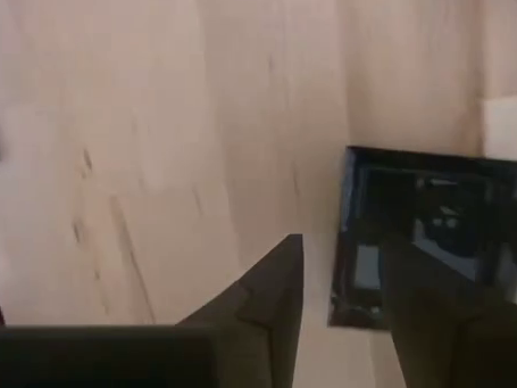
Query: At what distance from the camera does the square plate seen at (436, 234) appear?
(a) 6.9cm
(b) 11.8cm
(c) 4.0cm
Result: b
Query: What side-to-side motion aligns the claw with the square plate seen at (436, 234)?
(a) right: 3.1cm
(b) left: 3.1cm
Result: a
